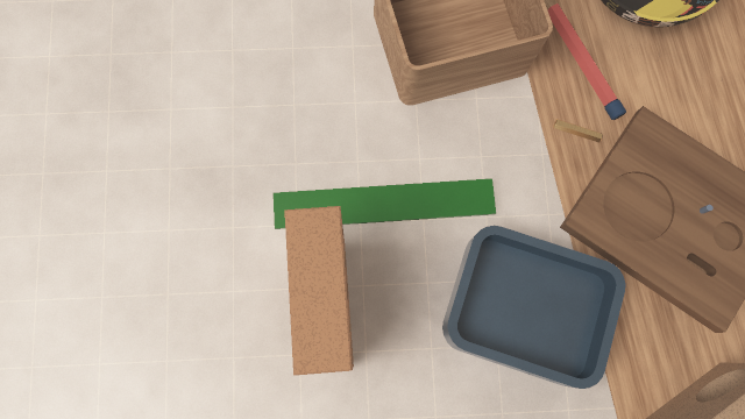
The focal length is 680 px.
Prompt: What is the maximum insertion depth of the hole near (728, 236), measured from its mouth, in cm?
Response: 0.4

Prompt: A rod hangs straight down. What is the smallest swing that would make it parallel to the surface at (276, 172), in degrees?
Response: 90

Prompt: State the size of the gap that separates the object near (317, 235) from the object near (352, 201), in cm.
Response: 1.2

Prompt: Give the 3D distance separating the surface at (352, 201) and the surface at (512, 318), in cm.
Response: 12.4

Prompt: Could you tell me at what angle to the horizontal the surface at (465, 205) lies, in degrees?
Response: 0

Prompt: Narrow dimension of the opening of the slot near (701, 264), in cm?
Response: 0.7

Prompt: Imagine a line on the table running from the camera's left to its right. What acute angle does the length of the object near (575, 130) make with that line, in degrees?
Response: 19

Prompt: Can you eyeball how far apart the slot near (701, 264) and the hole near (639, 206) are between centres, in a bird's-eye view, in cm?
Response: 5.2

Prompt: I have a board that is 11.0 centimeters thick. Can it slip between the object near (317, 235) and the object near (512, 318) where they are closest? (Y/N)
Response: N

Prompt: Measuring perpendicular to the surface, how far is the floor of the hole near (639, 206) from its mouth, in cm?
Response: 0.3

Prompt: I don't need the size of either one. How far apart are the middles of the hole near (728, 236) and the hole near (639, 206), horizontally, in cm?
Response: 5.8

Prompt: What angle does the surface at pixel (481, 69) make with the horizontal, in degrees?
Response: 90

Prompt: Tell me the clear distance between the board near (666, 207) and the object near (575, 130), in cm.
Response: 0.9

